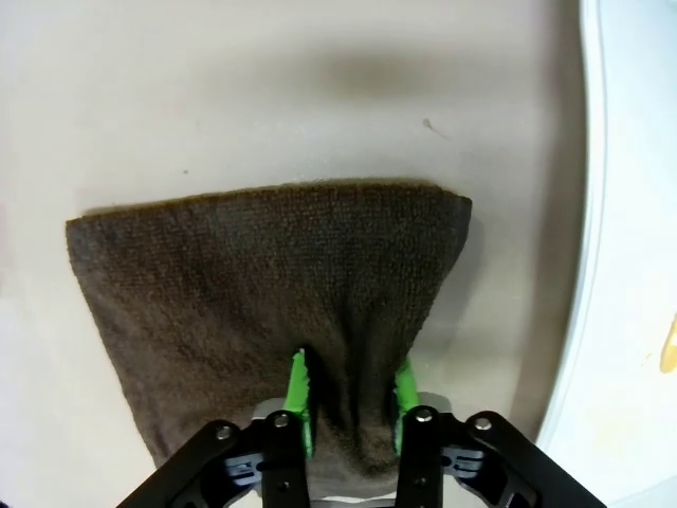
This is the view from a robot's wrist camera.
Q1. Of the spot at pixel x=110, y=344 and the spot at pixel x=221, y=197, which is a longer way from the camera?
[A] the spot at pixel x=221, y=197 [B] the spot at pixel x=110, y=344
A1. [B]

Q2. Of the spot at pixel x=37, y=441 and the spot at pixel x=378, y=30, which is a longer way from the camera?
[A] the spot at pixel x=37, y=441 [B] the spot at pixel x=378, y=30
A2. [A]

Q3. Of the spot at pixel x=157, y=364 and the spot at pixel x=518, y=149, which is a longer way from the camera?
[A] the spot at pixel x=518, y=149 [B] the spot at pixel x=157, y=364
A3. [B]

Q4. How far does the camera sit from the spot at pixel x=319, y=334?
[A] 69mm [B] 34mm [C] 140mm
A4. [C]

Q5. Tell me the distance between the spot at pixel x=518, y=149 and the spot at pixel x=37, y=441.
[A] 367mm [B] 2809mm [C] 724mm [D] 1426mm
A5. [A]

